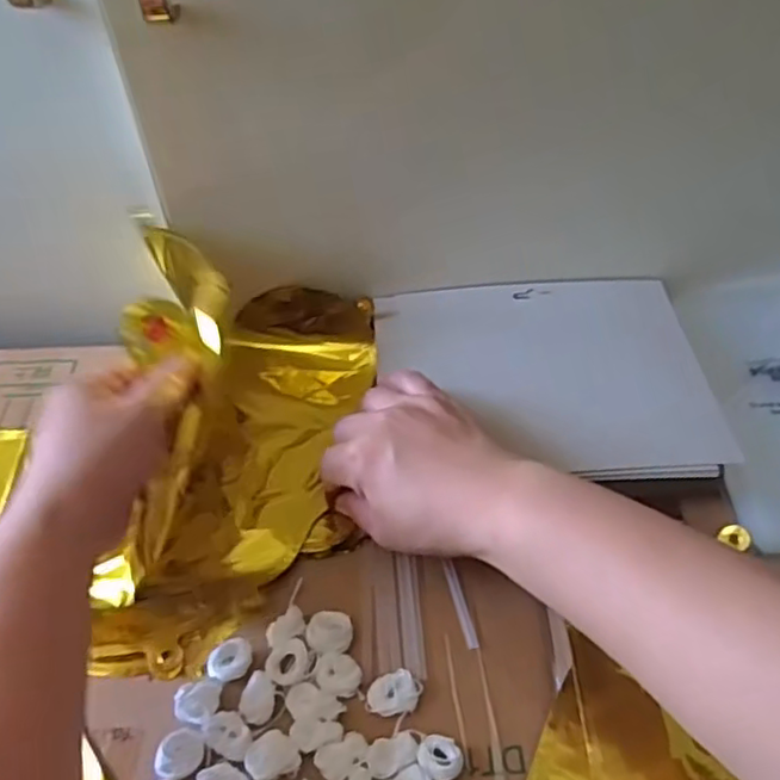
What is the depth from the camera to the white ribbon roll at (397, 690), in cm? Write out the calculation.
Edges: (366, 691), (422, 691)
Physical span parallel to the image plane ≈ 2.7 cm
Span in pixels = 422 − 366 = 56 px
Focal length ≈ 740 px
Depth = focal length × physical span / span in pixels = 740 × 2.7 / 56 = 35.7 cm
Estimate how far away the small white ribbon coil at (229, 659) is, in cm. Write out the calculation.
Edges: (206, 660), (252, 660)
Physical span parallel to the image plane ≈ 2.3 cm
Span in pixels = 252 − 206 = 46 px
Depth = focal length × physical span / span in pixels = 740 × 2.3 / 46 = 37.0 cm
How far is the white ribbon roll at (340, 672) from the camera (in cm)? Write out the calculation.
Edges: (311, 674), (362, 674)
Physical span parallel to the image plane ≈ 2.5 cm
Span in pixels = 362 − 311 = 51 px
Depth = focal length × physical span / span in pixels = 740 × 2.5 / 51 = 36.3 cm
